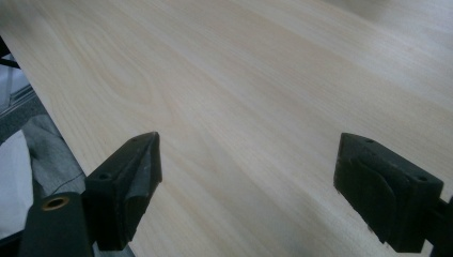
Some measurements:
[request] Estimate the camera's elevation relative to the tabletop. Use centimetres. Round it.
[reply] 14 cm
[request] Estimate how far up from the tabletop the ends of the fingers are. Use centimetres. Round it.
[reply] 4 cm
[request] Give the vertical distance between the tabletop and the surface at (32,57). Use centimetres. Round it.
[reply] 0 cm
